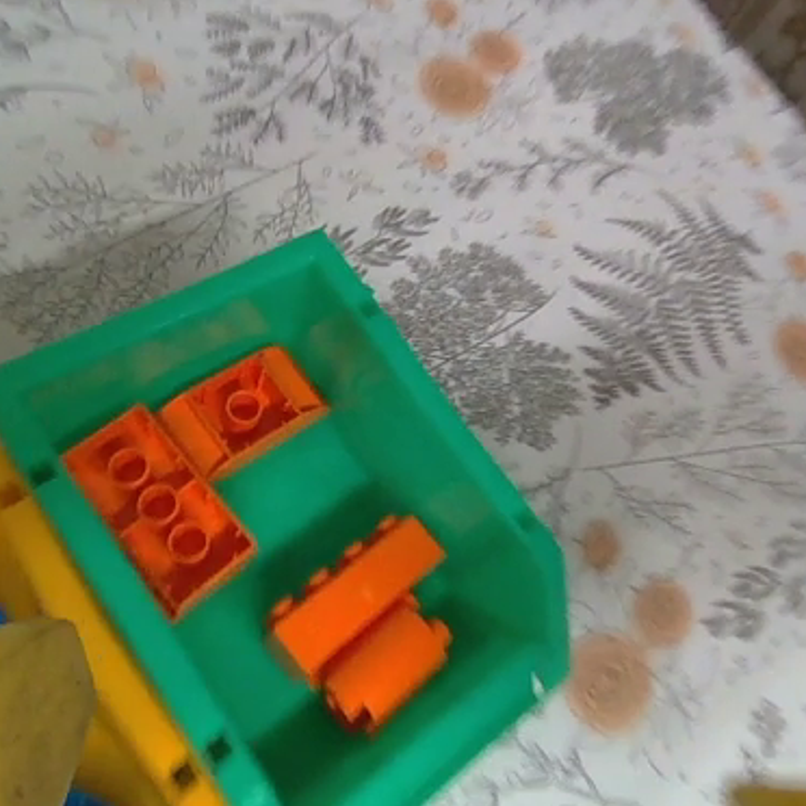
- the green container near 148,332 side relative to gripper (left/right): left
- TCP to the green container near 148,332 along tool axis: 166 millimetres
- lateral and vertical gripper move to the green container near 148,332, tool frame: left 108 millimetres, down 39 millimetres
